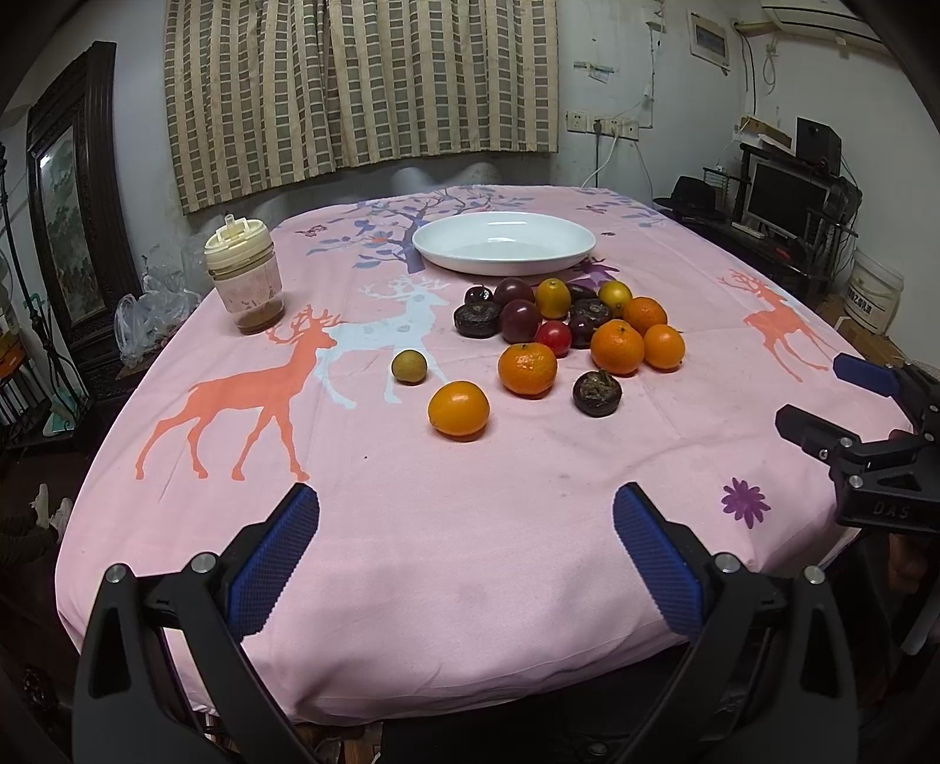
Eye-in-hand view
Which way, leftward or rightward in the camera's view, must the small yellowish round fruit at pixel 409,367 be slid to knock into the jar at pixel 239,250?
leftward

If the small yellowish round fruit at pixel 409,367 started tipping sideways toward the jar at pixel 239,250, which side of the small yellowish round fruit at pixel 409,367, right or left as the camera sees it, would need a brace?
left

